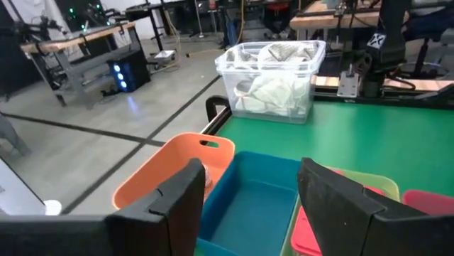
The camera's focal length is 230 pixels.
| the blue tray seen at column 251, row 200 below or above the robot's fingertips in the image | Below. |
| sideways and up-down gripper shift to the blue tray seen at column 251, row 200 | 3 centimeters right and 22 centimeters down. |
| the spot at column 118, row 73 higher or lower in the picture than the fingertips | Higher. |
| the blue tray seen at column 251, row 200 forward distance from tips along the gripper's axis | 27 centimeters. |
